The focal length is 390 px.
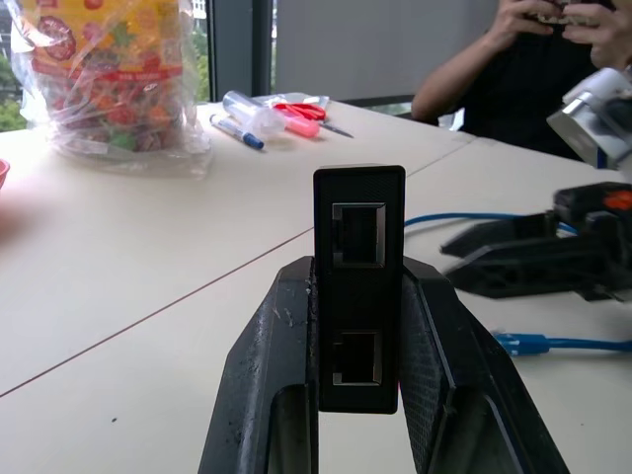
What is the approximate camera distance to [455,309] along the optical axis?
7.0cm

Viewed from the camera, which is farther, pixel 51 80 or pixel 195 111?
pixel 195 111

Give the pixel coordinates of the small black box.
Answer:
(359,286)

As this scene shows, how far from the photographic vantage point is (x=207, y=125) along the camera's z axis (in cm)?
51.1

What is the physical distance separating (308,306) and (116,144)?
0.36 meters

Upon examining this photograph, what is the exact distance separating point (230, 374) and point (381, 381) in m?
0.04

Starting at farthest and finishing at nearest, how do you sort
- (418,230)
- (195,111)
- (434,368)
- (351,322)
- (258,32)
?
(258,32)
(195,111)
(418,230)
(351,322)
(434,368)

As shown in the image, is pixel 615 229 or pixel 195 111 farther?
pixel 195 111

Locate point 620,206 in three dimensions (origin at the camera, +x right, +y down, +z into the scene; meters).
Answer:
(0.145, -0.016, 0.182)

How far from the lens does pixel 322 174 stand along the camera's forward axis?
8.4 cm

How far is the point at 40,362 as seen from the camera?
0.584ft

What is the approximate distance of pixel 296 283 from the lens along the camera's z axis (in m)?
0.08

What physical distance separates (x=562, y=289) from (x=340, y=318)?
0.533ft

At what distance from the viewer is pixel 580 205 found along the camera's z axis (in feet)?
0.63

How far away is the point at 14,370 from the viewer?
0.566ft

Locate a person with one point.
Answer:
[533, 58]

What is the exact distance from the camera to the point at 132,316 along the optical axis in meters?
0.21

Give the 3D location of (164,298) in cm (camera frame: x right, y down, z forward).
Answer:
(-8.6, 3.4, 22.1)

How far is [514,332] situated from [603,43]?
1.916ft
